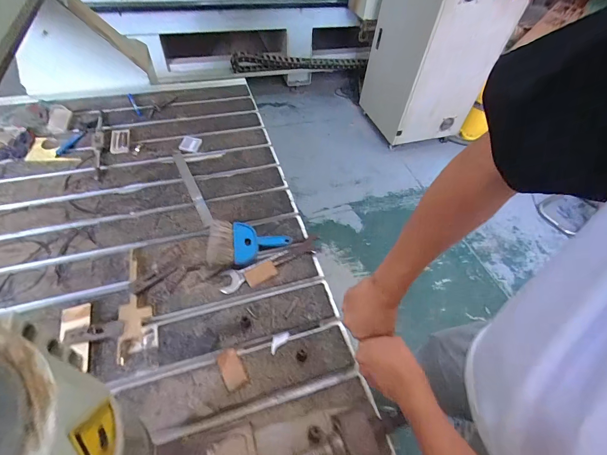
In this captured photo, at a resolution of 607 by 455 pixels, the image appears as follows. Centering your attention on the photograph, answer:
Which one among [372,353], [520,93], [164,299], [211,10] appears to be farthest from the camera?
[211,10]

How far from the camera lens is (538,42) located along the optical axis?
0.278 meters

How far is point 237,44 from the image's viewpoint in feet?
6.877

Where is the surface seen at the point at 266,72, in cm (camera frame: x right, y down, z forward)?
(-27.9, -115.4, 230.5)

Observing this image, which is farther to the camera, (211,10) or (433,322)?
(211,10)

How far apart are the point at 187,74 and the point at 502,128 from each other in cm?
218.0

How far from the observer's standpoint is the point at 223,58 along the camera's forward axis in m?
2.074

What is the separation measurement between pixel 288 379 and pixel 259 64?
223.2 centimetres

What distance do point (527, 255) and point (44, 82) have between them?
7.798 ft

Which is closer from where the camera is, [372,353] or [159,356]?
[372,353]

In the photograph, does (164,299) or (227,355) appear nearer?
(227,355)

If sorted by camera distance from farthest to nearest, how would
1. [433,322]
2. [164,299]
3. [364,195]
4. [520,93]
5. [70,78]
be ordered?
[364,195]
[433,322]
[70,78]
[164,299]
[520,93]

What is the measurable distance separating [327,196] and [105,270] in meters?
1.421

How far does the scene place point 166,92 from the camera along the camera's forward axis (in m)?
1.149

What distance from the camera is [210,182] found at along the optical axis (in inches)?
33.68

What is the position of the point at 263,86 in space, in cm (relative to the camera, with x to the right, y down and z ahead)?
(-30.0, -105.9, 232.7)

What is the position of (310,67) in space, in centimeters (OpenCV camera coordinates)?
(5.1, -125.4, 242.2)

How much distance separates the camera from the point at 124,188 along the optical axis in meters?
0.827

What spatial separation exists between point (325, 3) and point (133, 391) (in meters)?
2.436

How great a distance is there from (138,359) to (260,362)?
22.2cm

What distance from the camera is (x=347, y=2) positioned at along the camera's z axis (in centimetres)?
232.6

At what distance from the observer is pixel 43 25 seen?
93.9cm

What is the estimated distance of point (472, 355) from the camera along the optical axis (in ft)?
1.809
